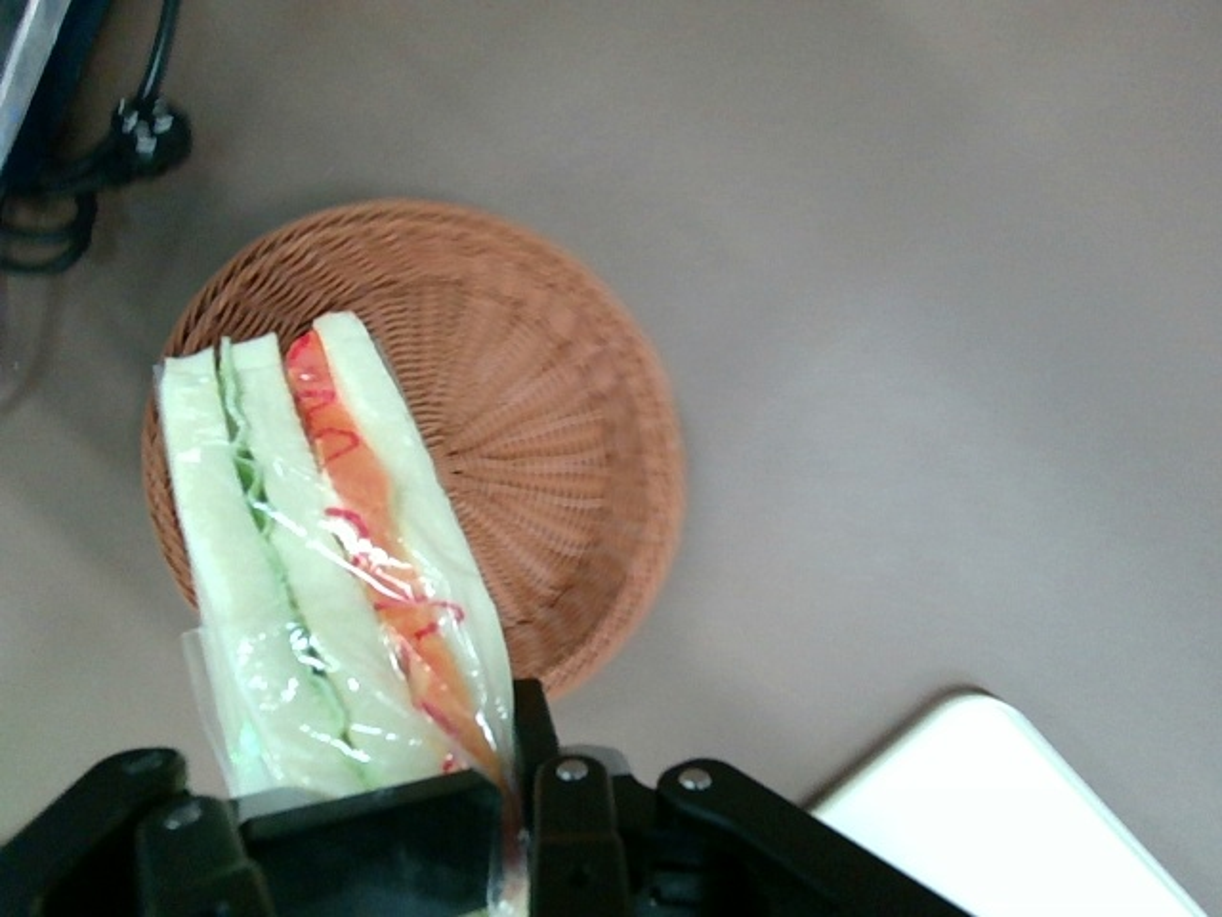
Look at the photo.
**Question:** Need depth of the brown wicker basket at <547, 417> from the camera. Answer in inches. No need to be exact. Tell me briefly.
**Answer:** 17 inches.

